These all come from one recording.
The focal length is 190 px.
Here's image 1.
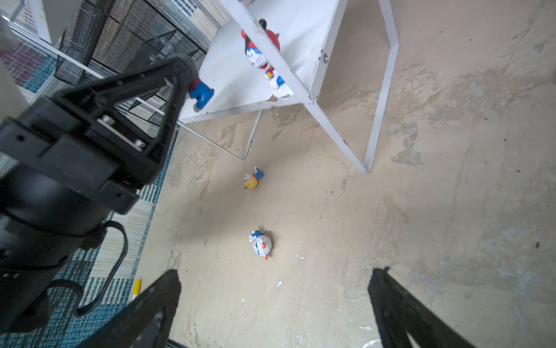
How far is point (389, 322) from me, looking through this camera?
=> approx. 8.2 centimetres
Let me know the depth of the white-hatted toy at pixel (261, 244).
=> approx. 30.7 centimetres
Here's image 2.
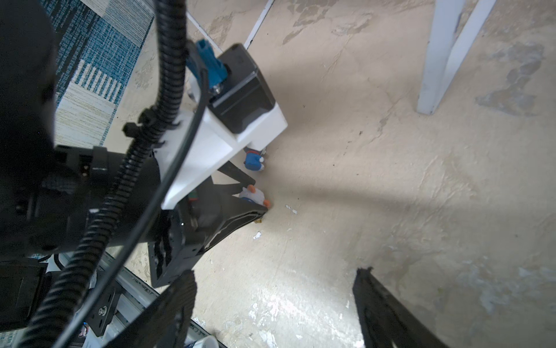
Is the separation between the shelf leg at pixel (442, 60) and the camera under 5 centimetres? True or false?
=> false
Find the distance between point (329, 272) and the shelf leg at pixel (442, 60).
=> approx. 16.6 centimetres
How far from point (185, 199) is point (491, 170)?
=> approx. 21.5 centimetres
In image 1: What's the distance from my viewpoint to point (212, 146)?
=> approx. 60.5 centimetres
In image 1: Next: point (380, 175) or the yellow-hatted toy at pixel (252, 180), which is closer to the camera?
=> point (380, 175)
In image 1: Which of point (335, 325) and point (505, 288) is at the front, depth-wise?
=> point (505, 288)
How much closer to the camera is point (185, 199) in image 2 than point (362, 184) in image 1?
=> 13.8 centimetres
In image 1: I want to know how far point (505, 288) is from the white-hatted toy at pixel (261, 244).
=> approx. 25.7 centimetres
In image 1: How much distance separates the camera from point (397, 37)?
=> approx. 31.2 centimetres
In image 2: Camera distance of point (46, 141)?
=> approx. 7.0 centimetres
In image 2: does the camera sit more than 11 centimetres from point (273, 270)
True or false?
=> true
